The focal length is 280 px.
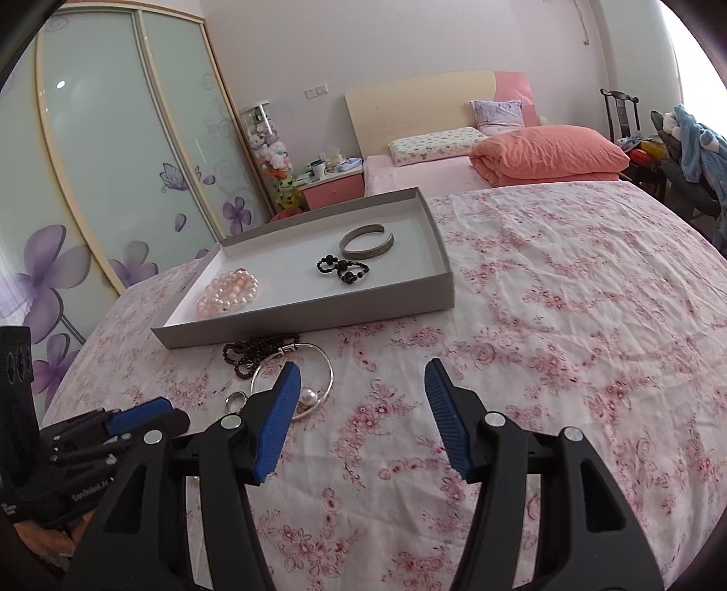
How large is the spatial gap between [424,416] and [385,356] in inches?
2.23

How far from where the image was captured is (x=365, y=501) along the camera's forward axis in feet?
0.398

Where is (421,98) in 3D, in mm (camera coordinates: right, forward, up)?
(437, 1679, 1462)

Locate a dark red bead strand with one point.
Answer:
(255, 352)

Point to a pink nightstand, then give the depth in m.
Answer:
(334, 188), 1.888 m

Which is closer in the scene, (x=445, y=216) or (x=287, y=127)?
(x=445, y=216)

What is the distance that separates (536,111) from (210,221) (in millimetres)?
2649

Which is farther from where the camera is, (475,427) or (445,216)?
(445,216)

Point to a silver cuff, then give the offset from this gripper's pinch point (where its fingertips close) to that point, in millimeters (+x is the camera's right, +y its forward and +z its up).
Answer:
(367, 245), offset (4, 197, 94)

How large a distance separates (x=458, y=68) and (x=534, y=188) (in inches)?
80.12

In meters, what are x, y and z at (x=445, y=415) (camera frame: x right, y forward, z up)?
(0.029, 0.088, -0.042)

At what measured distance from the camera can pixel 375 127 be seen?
183.4cm

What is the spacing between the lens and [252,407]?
0.087m

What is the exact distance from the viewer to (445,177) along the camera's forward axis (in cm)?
131.3

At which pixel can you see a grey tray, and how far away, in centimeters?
(317,313), 22.2 centimeters

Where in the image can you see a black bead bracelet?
(343, 270)

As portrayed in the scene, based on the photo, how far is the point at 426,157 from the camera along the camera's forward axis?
1.572 m

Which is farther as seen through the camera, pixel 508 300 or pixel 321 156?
pixel 321 156

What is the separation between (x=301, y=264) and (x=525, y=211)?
293 millimetres

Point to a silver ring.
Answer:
(236, 400)

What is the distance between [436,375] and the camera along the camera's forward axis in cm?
10.5

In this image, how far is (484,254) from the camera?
259 mm

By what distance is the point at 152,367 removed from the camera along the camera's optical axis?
26.0 cm
